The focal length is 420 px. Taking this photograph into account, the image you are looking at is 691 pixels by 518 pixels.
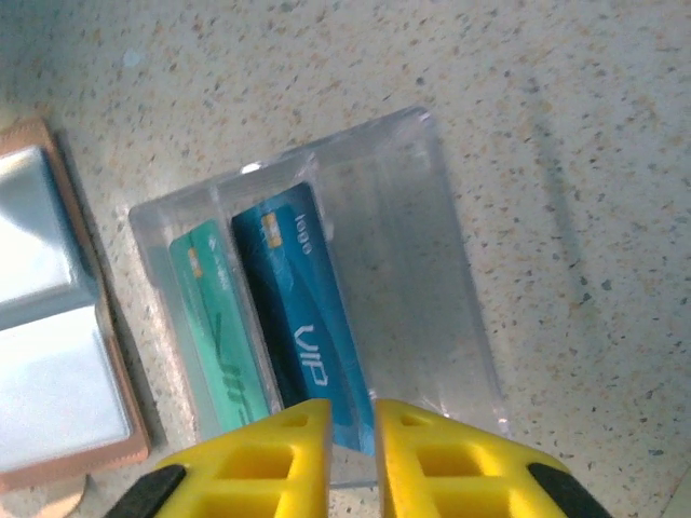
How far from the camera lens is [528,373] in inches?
6.81

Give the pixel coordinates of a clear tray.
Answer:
[432,248]

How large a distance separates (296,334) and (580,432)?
127 millimetres

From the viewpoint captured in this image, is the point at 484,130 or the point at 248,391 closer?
the point at 248,391

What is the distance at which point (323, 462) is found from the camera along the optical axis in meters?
0.067

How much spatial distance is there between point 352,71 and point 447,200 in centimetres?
6.5

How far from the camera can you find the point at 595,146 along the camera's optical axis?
0.162m

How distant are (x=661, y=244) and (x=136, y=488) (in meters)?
0.188

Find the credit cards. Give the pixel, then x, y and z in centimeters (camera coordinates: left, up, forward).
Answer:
(297, 313), at (1.6, -1.6, 13.5)

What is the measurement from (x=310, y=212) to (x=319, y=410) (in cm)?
6.4

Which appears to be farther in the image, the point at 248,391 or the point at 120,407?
the point at 120,407

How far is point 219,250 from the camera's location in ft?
0.441

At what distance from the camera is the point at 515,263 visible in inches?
6.68

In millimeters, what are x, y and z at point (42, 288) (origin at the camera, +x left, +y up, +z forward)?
(132, -11, 181)

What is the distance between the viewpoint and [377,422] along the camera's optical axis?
0.084 metres

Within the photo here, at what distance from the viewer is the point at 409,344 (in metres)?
0.178

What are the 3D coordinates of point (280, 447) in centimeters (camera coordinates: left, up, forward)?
(1.1, -3.1, 7.0)

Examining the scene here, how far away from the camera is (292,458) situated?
0.068m

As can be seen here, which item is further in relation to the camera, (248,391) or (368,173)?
(368,173)
